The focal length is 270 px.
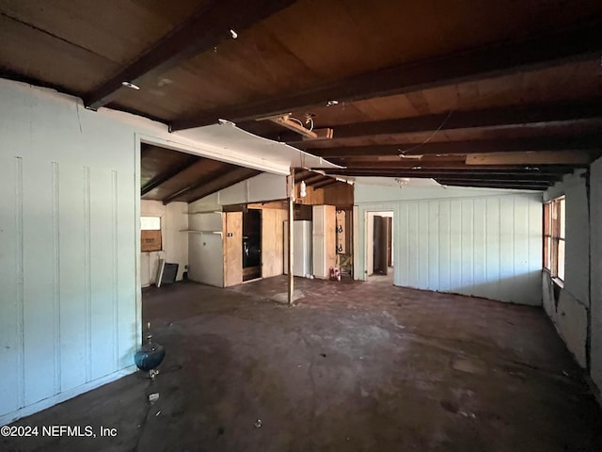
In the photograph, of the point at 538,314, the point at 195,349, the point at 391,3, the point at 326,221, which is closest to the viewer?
the point at 391,3

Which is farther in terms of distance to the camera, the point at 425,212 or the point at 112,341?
the point at 425,212

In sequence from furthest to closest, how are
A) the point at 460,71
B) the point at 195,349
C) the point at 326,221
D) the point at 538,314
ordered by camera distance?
the point at 326,221 > the point at 538,314 > the point at 195,349 > the point at 460,71

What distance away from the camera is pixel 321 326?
412cm

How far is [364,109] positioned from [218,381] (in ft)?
9.24

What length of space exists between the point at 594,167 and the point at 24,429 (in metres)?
5.15

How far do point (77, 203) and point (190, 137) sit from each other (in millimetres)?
1329

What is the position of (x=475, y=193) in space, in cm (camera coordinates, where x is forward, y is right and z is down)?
(556, 354, -66)

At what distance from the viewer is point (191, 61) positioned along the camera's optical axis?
65.1 inches

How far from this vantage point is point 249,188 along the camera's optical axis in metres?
6.21

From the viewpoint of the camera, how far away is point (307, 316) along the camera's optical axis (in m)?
4.54

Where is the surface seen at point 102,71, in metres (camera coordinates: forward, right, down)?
(1.84, -1.33, -1.04)

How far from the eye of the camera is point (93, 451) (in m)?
1.85

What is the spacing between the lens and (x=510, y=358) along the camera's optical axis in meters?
3.12

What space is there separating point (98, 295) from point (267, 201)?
3756 millimetres

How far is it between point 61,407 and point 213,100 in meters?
2.82

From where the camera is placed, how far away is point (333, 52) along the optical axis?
1447 mm

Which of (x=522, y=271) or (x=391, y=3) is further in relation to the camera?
(x=522, y=271)

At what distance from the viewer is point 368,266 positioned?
756cm

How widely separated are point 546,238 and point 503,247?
2.13 ft

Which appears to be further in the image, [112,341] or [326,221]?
[326,221]

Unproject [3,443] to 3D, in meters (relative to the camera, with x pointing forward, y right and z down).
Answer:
(1.92, -2.09, 1.52)

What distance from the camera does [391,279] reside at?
7.43 metres
